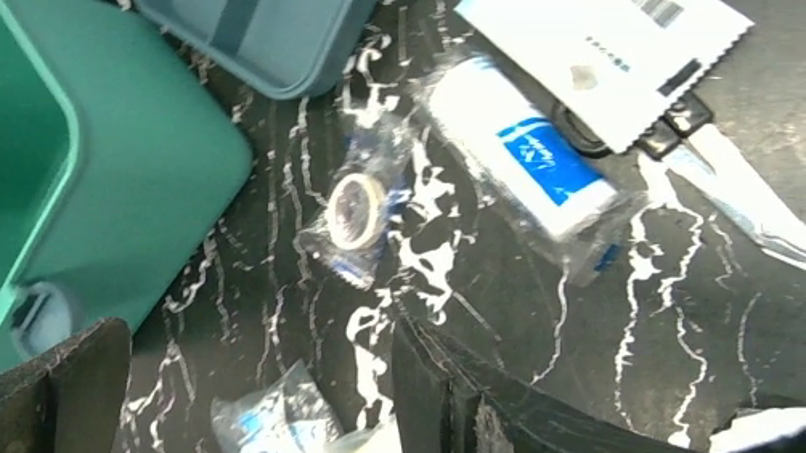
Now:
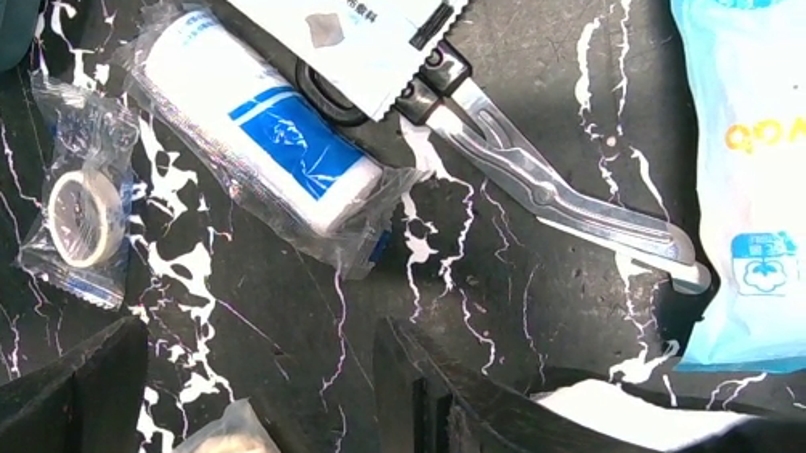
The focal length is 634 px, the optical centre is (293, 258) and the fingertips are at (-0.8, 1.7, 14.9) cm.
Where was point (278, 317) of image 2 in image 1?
[503, 312]
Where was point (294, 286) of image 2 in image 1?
[522, 288]
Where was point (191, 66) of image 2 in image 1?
[471, 96]
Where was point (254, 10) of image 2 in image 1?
[524, 60]
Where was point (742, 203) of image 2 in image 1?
out of view
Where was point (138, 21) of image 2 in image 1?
[428, 65]
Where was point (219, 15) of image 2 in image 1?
[496, 62]
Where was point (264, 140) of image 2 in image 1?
[520, 156]
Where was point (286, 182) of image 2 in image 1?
[534, 190]
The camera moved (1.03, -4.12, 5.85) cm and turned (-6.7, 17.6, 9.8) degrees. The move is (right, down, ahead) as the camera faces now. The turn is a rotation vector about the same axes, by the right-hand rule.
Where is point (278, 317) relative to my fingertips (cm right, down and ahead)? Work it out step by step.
Same point in image 1: (503, 312)
Lens distortion: small
Without the rotation = (503, 312) rotated by (6.7, -17.6, -9.8) degrees = (301, 218)
Disparity in y = 218 − 317 = -99 px
Pixels from centre = 218 − 258 = -40 px
Depth = (focal length × move down − pixels from centre × move ahead) ÷ disparity = (634 × (-4.12) − (-40) × 5.85) ÷ (-99) = (-2612.08 − (-234)) ÷ (-99) = -2378.08 ÷ (-99) = 24.0 cm
Right of the camera = (x − centre x) × depth ÷ focal length = (278 − 293) × 24.0 ÷ 634 = -0.6 cm
Down from the camera = (y − centre y) × depth ÷ focal length = (317 − 258) × 24.0 ÷ 634 = 2.2 cm
From the fingertips = (right, down, depth) − fingertips = (-0.6, 2.2, 24.0) − (-0.8, 1.7, 14.9) = (0.2, 0.5, 9.1) cm
Between the fingers? no
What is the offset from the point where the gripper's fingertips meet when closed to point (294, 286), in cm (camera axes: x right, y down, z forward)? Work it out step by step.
Same point in image 1: (522, 288)
Lens distortion: small
Without the rotation = (522, 288) rotated by (6.7, -17.6, -9.8) degrees = (315, 193)
Disparity in y = 193 − 286 = -93 px
Pixels from centre = 193 − 258 = -65 px
Depth = (focal length × move down − pixels from centre × move ahead) ÷ disparity = (634 × (-4.12) − (-65) × 5.85) ÷ (-93) = (-2612.08 − (-380.25)) ÷ (-93) = -2231.83 ÷ (-93) = 24.0 cm
Right of the camera = (x − centre x) × depth ÷ focal length = (294 − 293) × 24.0 ÷ 634 = 0.0 cm
Down from the camera = (y − centre y) × depth ÷ focal length = (286 − 258) × 24.0 ÷ 634 = 1.1 cm
From the fingertips = (right, down, depth) − fingertips = (0.0, 1.1, 24.0) − (-0.8, 1.7, 14.9) = (0.8, -0.6, 9.1) cm
Between the fingers? no
